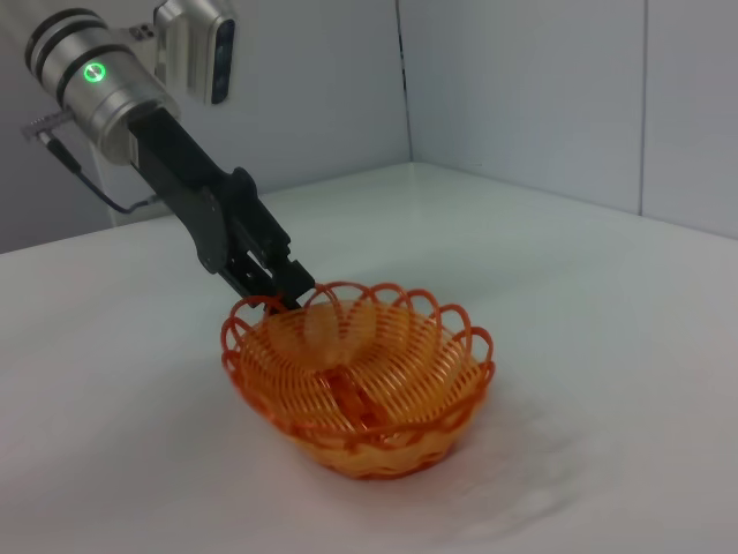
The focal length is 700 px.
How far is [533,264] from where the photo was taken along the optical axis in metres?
0.55

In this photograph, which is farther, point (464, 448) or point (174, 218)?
point (174, 218)

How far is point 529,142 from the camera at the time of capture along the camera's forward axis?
29.11 inches

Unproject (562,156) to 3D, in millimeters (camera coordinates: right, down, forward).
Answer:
(185, -122, 701)

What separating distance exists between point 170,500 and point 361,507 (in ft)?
0.30

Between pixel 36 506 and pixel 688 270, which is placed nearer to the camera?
pixel 36 506

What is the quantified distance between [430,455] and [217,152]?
627 mm

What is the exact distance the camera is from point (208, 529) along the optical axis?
0.988 feet

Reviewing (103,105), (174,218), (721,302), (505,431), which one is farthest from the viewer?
(174,218)

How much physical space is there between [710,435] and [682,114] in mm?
330

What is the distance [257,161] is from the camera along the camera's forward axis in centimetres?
87.4

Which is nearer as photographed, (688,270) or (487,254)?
(688,270)

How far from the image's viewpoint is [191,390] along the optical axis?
41.9cm

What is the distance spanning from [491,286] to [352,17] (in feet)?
1.65

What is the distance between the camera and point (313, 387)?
0.38 metres

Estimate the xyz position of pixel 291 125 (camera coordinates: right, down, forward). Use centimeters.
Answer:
(-10.8, -19.3, 88.0)

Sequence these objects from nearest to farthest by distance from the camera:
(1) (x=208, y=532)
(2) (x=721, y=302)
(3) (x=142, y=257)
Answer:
(1) (x=208, y=532), (2) (x=721, y=302), (3) (x=142, y=257)

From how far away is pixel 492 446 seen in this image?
332 millimetres

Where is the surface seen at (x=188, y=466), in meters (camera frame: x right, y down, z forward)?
(-0.092, 0.093, 0.346)

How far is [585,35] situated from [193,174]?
40.9 cm

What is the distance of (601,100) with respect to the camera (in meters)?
0.64

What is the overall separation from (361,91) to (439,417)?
692 mm

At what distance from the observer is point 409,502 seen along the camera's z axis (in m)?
0.30
